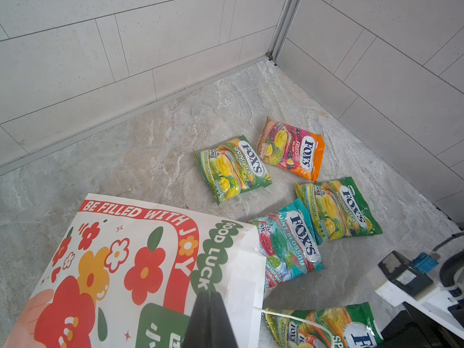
**Question:** Would the orange pouch seen at x=290, y=148 turn out too wide for fingers spreading to 9 centimeters?
**Answer:** Yes.

**Question:** Is the green-yellow snack pouch seen at x=232, y=166 narrow enough for a 9 centimeters grip?
**Answer:** No.

